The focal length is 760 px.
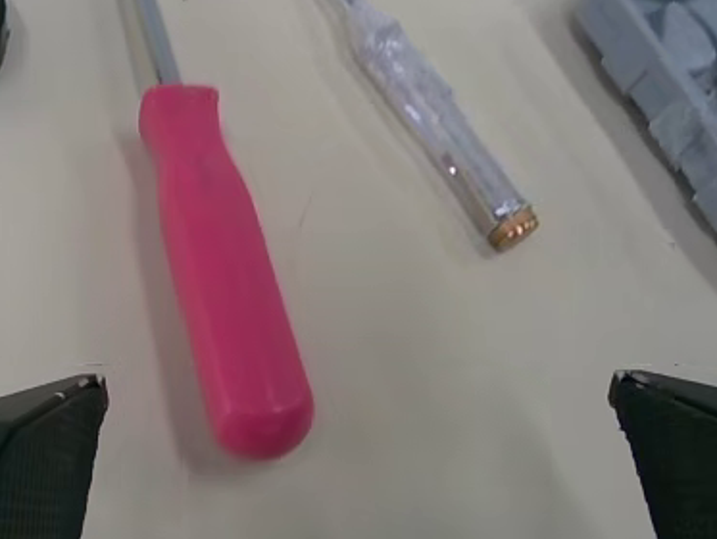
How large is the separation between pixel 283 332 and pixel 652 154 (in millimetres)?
145

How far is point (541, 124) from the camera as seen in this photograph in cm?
22.4

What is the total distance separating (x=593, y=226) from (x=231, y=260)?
111mm

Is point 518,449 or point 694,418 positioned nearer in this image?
point 694,418

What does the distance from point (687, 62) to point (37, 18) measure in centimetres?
18.8

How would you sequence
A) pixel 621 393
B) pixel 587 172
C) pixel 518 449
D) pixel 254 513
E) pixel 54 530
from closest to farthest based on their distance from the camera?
pixel 54 530 → pixel 621 393 → pixel 254 513 → pixel 518 449 → pixel 587 172

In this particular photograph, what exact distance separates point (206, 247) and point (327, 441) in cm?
4.7

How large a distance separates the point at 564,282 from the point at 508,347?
2.8 centimetres

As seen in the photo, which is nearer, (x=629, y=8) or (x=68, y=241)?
(x=68, y=241)

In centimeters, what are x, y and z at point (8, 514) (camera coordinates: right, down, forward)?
(-3.2, 2.2, 6.5)

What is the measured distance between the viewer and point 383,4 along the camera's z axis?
0.23 m

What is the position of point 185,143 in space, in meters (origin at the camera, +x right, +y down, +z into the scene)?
(-0.037, -0.027, 0.161)

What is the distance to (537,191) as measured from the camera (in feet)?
0.69

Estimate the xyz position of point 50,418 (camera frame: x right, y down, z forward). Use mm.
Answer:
(-33, 16, 78)

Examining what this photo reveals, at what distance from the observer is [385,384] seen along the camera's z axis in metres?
0.17

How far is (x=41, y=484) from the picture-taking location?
0.07 meters

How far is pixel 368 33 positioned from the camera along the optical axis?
0.707 feet

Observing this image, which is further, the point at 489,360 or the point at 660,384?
the point at 489,360

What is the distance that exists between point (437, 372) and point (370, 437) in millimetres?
24

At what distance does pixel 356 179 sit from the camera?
0.19 m

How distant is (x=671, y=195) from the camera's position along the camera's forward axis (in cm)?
22.8

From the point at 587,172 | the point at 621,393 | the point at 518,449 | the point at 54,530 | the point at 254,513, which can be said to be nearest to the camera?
the point at 54,530

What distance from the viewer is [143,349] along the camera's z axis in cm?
14.8
